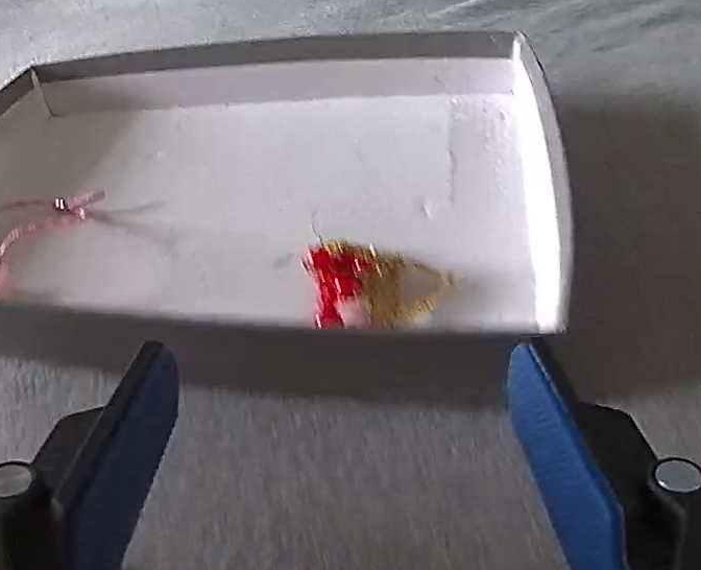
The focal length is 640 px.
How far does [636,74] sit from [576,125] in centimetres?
7.5

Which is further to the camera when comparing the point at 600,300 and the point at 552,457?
the point at 600,300

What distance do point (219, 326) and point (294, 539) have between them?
2.47 inches

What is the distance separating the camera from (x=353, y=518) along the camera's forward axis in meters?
0.169

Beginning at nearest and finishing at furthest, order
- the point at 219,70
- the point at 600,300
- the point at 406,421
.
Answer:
1. the point at 406,421
2. the point at 600,300
3. the point at 219,70

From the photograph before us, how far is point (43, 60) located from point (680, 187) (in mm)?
453

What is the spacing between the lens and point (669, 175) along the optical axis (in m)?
0.258

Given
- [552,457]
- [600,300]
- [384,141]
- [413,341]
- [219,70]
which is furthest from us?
[219,70]

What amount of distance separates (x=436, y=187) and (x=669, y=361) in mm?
121

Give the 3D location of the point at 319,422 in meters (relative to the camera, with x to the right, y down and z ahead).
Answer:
(-0.009, 0.042, 0.193)

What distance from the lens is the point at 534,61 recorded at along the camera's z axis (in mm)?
269

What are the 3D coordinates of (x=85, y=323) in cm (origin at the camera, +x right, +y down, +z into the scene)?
(-8.2, 1.4, 18.9)

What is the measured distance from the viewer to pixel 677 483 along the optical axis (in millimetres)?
75

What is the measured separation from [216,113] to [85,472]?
0.283 meters

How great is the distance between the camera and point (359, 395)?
19.3 cm

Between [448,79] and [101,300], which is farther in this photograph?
[448,79]

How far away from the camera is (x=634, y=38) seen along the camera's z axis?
1.198 feet

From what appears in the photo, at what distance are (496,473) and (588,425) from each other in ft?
0.298

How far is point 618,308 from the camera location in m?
0.211

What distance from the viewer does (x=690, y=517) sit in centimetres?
6.9

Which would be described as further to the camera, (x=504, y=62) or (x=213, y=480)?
(x=504, y=62)

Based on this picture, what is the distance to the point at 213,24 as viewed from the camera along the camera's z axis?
1.460ft

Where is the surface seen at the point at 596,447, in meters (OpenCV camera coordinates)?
(0.034, 0.024, 0.084)
